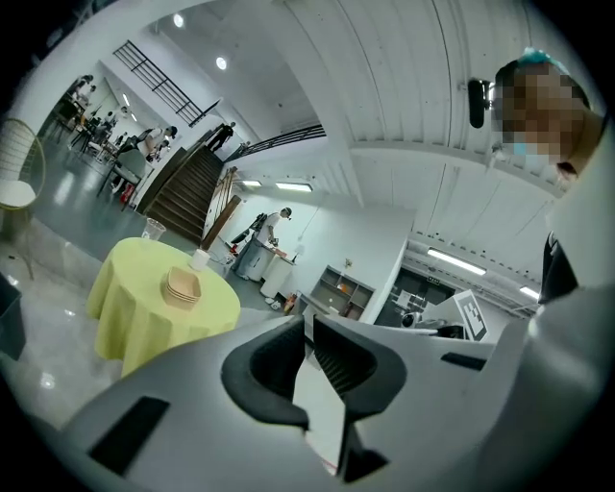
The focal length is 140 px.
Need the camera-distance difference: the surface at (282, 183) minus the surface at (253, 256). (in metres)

around 0.62 m

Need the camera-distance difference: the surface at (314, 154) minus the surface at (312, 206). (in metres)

around -1.23 m

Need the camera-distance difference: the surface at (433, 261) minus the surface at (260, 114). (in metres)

around -2.02 m

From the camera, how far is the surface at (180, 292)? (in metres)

around 0.32 m

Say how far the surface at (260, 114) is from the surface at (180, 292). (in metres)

around 7.71 m

